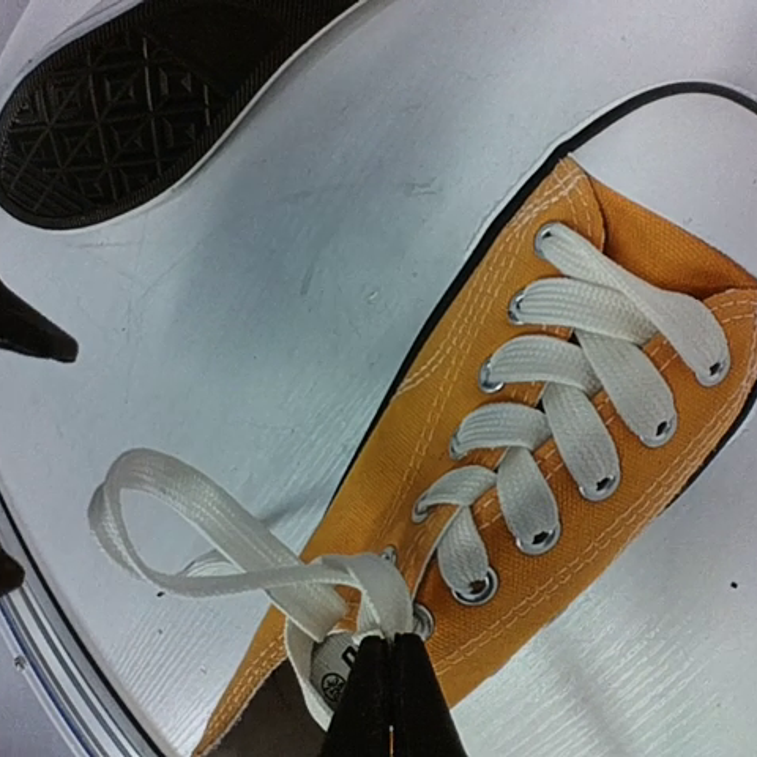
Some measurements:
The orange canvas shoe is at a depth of 11 cm.
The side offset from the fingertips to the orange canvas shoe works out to 4 cm right.
